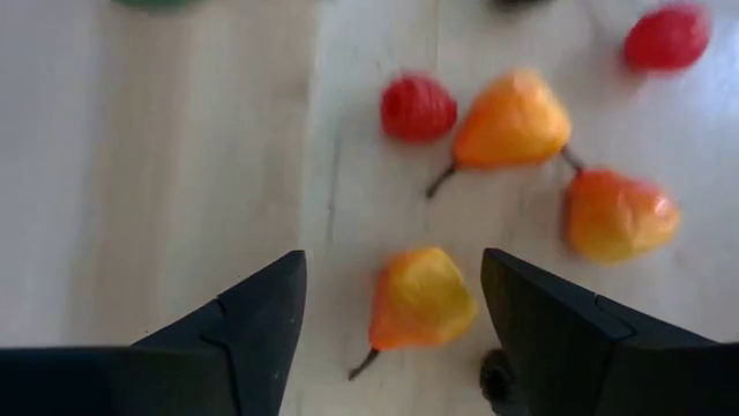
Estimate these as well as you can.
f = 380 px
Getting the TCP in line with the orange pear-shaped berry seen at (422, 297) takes 4 millimeters to the right and 4 millimeters down.
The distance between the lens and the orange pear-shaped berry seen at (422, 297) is 104 millimeters.
